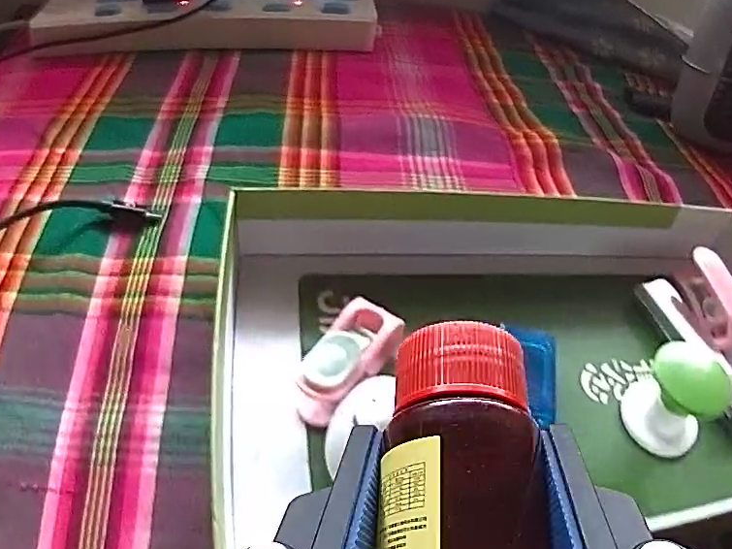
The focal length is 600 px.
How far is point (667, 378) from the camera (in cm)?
20.2
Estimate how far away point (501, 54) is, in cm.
44.5
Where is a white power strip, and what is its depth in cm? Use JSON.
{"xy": [331, 16], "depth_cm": 37.6}
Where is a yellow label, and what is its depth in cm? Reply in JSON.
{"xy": [411, 468], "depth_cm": 10.1}
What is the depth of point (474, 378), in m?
0.112
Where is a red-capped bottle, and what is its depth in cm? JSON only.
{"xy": [465, 507], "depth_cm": 9.5}
